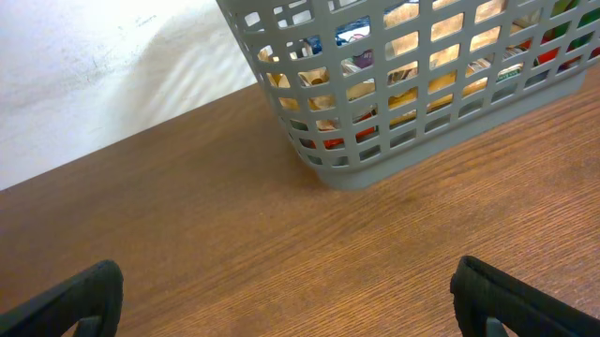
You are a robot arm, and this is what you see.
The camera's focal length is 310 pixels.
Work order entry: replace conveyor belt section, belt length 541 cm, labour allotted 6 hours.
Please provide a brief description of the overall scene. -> A grey basket with a grid of openings stands on a brown wood-grain surface, with colourful items visible inside it. A pale wall is seen behind the surface at the upper left. Two dark gripper fingertips appear at the lower corners of the view.
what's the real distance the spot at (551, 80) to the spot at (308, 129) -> Somewhere around 25.6 cm.
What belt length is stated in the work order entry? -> The stated belt length is 541 cm.
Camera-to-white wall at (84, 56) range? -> About 50.0 cm from the camera.
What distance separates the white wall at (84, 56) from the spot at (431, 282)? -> Best guess: 59.8 cm.
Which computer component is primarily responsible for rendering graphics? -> The graphics processing unit (GPU)
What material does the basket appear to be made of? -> Plastic
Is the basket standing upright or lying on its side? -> Standing upright
